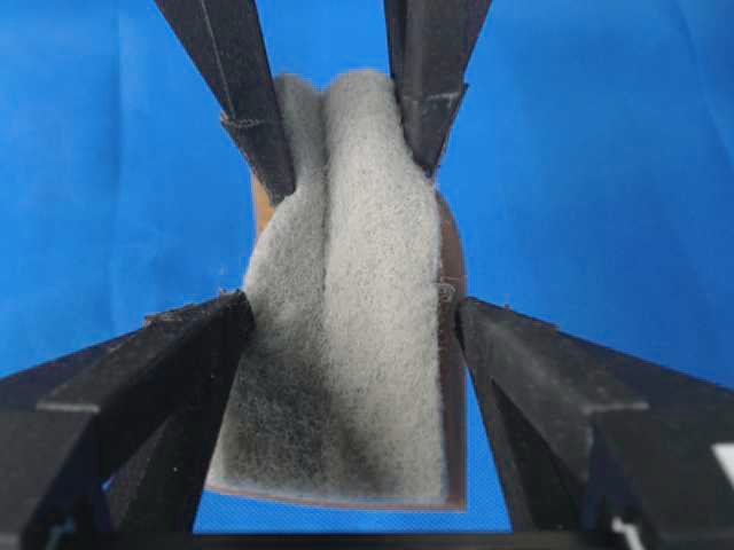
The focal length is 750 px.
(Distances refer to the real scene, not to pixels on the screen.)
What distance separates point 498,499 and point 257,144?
0.185 meters

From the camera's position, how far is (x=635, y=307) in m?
0.306

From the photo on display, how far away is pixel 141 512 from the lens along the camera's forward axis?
4.38 inches

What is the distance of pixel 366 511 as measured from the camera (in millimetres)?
279

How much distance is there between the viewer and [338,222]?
0.165m

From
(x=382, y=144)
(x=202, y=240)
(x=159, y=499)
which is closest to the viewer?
(x=159, y=499)

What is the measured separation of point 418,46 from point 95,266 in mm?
243

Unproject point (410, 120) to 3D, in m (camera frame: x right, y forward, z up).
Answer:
(0.009, 0.145, 0.032)

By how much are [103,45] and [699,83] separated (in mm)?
303

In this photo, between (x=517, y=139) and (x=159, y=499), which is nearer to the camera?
(x=159, y=499)

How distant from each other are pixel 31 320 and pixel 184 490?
22.9 centimetres

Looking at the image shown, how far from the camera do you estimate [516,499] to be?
0.124m

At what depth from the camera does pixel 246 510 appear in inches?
11.02

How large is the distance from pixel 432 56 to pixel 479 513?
19.3 centimetres

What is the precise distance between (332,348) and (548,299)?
17.3 cm

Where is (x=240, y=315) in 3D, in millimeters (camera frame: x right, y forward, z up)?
(-25, 154, -6)

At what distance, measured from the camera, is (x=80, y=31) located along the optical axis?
0.403 m

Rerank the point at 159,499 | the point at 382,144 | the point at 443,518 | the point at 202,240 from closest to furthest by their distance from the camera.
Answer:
the point at 159,499, the point at 382,144, the point at 443,518, the point at 202,240

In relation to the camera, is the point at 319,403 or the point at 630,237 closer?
the point at 319,403

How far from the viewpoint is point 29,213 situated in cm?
35.0

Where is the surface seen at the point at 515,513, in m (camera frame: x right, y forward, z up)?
(0.026, 0.126, -0.039)

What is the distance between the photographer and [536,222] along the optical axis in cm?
32.8

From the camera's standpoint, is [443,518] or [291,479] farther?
[443,518]
